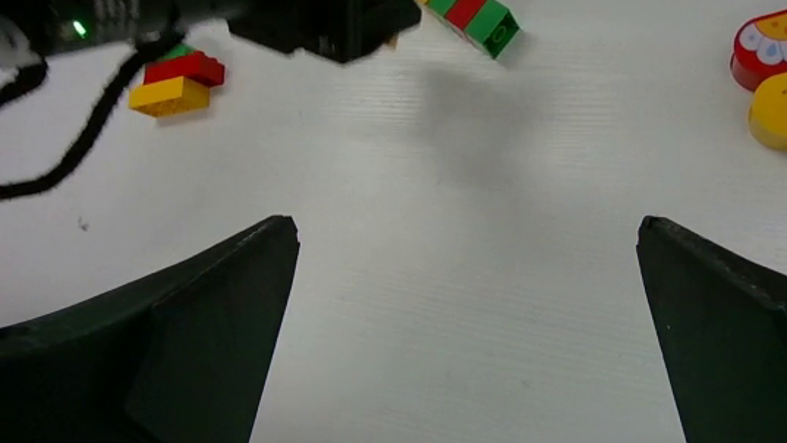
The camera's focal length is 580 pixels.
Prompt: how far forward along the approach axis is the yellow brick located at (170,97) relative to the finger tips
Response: 27.5 cm

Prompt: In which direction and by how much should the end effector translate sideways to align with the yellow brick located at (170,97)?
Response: left 25.6 cm

